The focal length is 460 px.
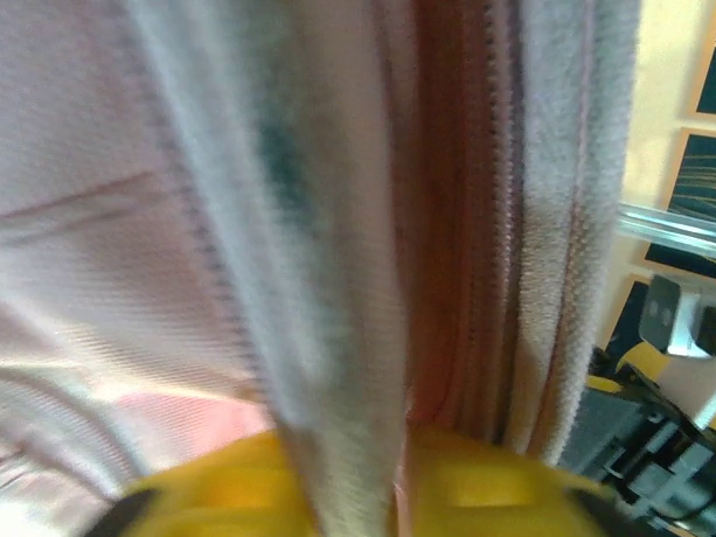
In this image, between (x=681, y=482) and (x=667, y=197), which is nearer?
(x=681, y=482)

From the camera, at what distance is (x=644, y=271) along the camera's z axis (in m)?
0.805

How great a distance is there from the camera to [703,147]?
2.055ft

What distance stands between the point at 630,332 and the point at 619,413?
2.106 feet

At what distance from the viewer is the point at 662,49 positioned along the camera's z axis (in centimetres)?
52.6

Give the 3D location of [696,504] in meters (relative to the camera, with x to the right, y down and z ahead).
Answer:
(0.175, 0.122, 0.238)

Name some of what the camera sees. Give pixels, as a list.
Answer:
- backpack [333, 341]

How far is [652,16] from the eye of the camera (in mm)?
498

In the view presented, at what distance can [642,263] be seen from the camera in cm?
81.1

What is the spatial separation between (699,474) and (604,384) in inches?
2.54

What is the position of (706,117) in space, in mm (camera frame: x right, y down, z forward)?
(438, -190, 582)

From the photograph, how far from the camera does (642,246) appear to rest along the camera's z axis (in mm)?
821

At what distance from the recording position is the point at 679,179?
70.4 centimetres

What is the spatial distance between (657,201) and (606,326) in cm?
22.7

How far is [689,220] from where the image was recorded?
0.775m

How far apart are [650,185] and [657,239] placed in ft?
0.380

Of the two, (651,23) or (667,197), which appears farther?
(667,197)
